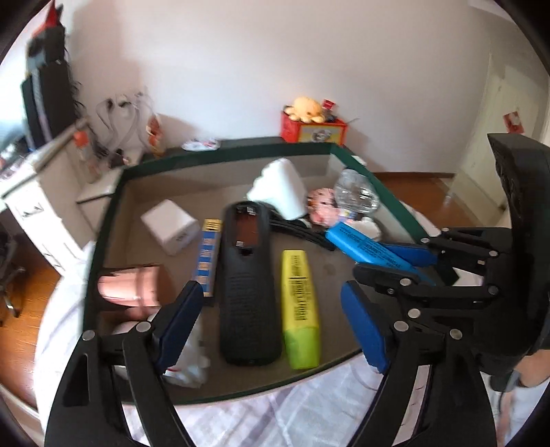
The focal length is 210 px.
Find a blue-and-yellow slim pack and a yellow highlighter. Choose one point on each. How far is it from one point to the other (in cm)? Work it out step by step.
Blue-and-yellow slim pack: pixel (208, 258), depth ≈ 16.5 cm
Yellow highlighter: pixel (300, 309), depth ≈ 14.6 cm
Gap in the image plane ≈ 8.1 cm
Depth gap = 16.5 − 14.6 = 1.9 cm
Total distance = √(gap in the image plane² + depth gap²) = √(8.1² + 1.9²) = 8.3 cm
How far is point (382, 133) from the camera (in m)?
1.375
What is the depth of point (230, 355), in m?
0.123
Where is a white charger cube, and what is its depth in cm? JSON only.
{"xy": [170, 227], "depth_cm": 18.3}
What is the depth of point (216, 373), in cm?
11.8
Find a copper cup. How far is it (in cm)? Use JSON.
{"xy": [129, 287], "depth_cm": 11.5}
